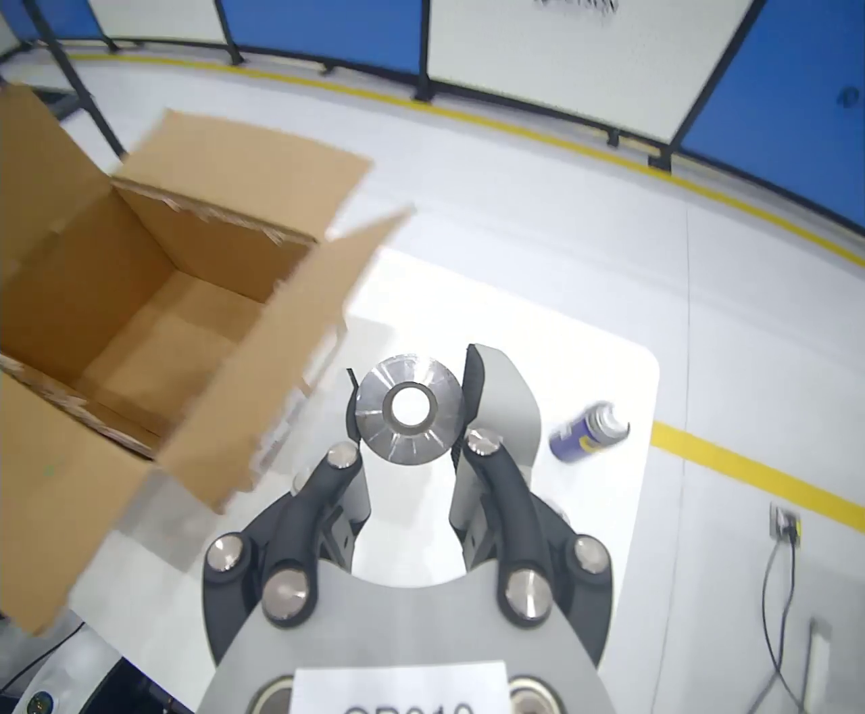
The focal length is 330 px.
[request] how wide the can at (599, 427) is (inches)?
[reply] 1.4 in.
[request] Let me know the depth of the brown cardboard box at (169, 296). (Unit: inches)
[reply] 18.6 in.
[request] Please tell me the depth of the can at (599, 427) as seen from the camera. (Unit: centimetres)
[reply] 30.2 cm.
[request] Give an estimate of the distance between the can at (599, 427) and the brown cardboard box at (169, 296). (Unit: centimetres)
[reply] 58.5 cm.
